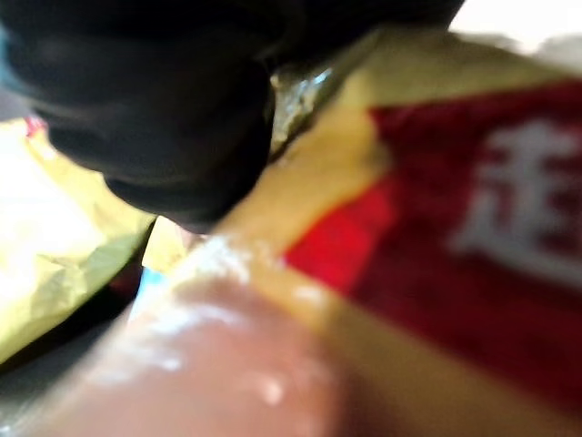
The spot at pixel (x=377, y=395) is how far from the camera? (Unit: m) The spot at pixel (x=377, y=395) has a depth from the camera of 0.067 metres.
The spot at pixel (x=383, y=377) is how far from the camera? (Unit: m) The spot at pixel (x=383, y=377) has a depth from the camera of 0.069 metres.
The spot at pixel (x=282, y=402) is how far from the camera? (Unit: m) The spot at pixel (x=282, y=402) has a depth from the camera of 0.071 metres.
The spot at pixel (x=496, y=350) is how far from the camera? (Unit: m) The spot at pixel (x=496, y=350) has a depth from the camera of 0.066 metres.
